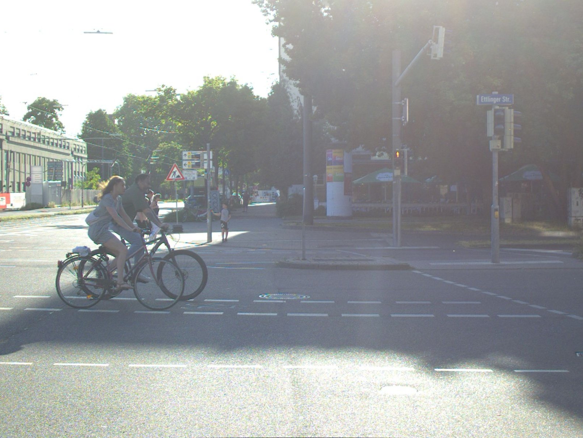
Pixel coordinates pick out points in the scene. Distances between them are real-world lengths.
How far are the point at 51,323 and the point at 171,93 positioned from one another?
64.7 meters

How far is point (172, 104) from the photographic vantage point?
78.7 m

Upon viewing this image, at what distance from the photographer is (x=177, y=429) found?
8442 mm

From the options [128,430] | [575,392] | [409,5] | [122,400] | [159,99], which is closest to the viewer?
[128,430]

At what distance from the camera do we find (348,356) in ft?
40.7

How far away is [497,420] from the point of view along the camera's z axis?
912 centimetres

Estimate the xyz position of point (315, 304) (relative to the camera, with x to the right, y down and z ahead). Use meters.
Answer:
(0.34, 1.22, 17.97)

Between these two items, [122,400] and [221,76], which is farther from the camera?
[221,76]

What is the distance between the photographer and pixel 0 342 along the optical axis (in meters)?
13.1

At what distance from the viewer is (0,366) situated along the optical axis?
1127 cm

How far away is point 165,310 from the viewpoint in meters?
16.9

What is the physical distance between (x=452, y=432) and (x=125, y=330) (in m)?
6.68

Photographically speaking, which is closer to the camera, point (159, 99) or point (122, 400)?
point (122, 400)

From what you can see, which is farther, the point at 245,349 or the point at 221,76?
the point at 221,76

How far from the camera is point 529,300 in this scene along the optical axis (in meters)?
18.7

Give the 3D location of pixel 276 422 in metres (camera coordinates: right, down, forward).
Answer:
(-0.11, 1.41, 8.71)

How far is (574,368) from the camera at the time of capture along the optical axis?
11.9m

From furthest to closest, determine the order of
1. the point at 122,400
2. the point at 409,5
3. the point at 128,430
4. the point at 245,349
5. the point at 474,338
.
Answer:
the point at 409,5 → the point at 474,338 → the point at 245,349 → the point at 122,400 → the point at 128,430

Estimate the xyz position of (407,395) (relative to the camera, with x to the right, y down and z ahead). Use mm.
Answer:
(951, 1438, 10270)

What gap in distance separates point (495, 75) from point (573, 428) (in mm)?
39121

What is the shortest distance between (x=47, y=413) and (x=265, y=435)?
174 cm

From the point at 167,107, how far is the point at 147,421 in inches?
2783

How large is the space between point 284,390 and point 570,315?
741cm
